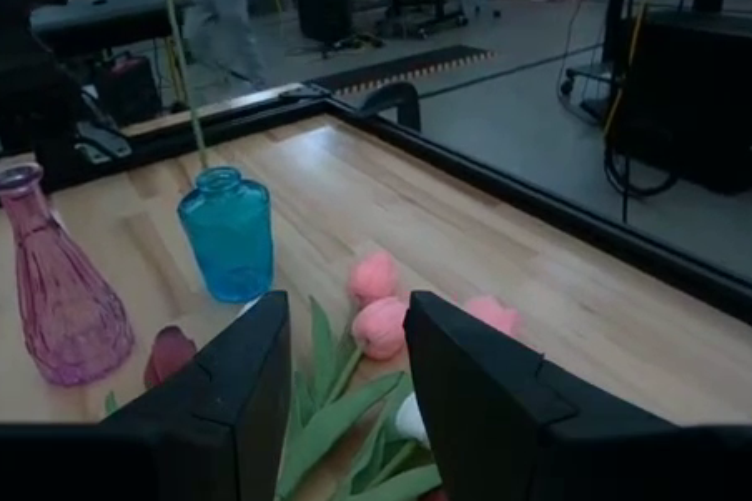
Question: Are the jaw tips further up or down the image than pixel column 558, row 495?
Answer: up

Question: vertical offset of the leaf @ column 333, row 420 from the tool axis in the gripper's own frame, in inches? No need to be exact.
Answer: 6 down

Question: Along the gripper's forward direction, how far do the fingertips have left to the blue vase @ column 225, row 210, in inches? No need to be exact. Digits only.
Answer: 10

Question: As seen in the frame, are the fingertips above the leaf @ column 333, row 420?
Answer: yep

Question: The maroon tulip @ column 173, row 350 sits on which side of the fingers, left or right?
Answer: left

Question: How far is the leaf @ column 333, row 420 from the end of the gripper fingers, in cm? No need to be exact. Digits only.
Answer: 20

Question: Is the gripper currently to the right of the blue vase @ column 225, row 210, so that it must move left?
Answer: yep

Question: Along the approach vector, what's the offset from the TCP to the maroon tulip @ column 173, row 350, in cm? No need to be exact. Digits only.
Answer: 19

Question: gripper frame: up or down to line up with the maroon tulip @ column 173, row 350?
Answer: down

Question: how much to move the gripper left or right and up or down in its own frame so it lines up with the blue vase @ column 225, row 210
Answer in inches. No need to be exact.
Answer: 3 to the left, 3 down

